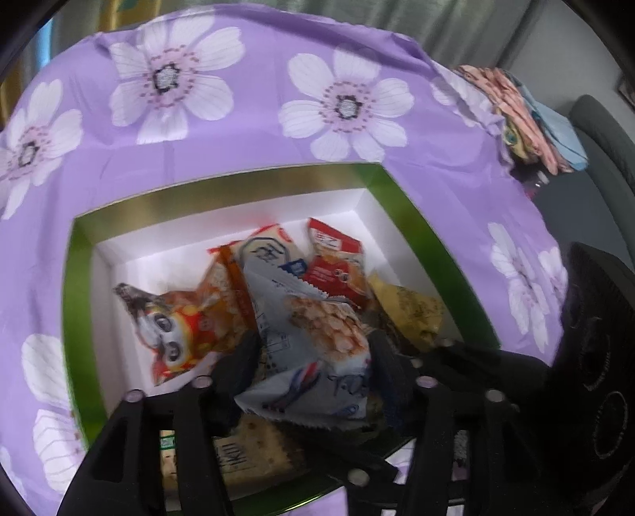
How far away from the viewer does the spot at pixel 258,200 sit? Reply in plain English.

Its depth is about 19.0 cm.

Estimate the camera's range to the fox-print packet at 179,325. Reply in plain English.

Roughly 11.7 cm from the viewpoint.

Say how far the beige cracker packet at 265,246 is from the red packet at 341,262. Reply in plain English.

I'd say 6.3 cm.

What's the range from the camera to the beige cracker packet at 265,246? Reply in plain English.

Depth: 19.9 cm.

How far away does the spot at pixel 240,199 sit from the point where this was shot? Reply in plain English.

That's 18.0 cm.

Depth check: is the grey puffed-rice snack packet at 317,337 in front of the green-walled box at 416,222 from the camera's point of view? (yes/no)

yes

